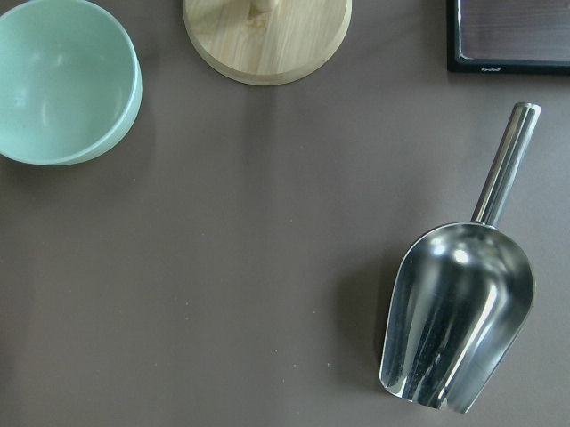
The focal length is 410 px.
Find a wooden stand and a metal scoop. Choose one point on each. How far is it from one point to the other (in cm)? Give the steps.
Wooden stand: pixel (260, 42), depth ≈ 35.7 cm
Metal scoop: pixel (464, 289), depth ≈ 31.6 cm
Gap in the image plane ≈ 26.1 cm
Depth gap = 35.7 - 31.6 = 4.1 cm
Straight-line distance = √(gap in the image plane² + depth gap²) = √(26.1² + 4.1²) = 26.4 cm
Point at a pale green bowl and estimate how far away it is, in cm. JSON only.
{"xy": [72, 82], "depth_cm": 35.7}
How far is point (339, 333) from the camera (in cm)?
33.5
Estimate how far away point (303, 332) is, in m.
0.34
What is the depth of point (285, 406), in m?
0.33
